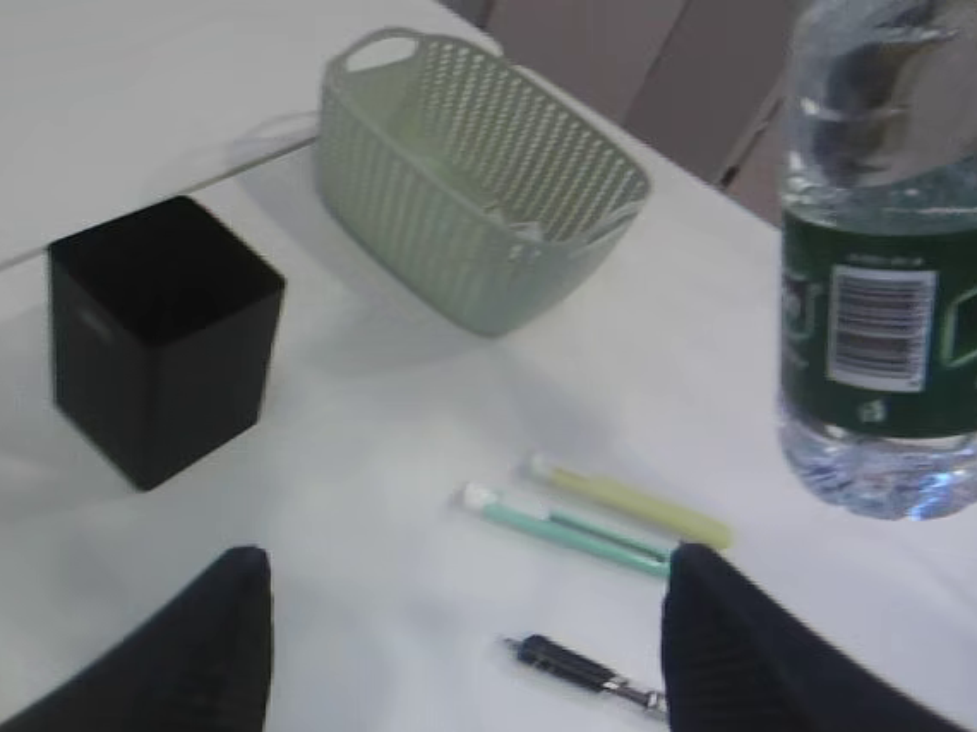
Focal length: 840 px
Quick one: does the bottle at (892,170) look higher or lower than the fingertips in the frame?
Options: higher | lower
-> higher
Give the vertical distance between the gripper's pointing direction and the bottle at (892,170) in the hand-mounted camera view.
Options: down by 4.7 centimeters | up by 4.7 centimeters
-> up by 4.7 centimeters
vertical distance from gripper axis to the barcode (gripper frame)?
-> up by 1.3 centimeters
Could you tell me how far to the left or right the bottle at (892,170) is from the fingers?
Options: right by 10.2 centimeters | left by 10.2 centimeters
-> right by 10.2 centimeters
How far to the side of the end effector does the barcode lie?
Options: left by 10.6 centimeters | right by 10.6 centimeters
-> right by 10.6 centimeters
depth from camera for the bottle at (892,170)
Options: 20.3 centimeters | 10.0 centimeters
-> 20.3 centimeters
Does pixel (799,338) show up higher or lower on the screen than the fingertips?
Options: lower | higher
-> higher
